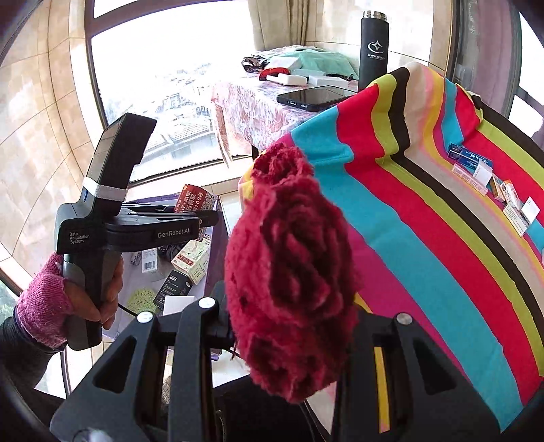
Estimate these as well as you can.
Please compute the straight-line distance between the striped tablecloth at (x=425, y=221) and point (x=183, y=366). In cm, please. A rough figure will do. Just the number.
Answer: 28
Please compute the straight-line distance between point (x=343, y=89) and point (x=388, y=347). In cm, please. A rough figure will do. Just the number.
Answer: 45
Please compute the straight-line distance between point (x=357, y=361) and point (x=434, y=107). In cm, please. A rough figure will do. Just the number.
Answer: 47
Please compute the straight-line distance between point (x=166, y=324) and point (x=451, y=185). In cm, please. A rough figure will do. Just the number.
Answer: 42
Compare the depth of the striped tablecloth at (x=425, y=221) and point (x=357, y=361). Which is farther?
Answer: striped tablecloth at (x=425, y=221)
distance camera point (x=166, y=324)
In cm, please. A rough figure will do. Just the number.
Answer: 7
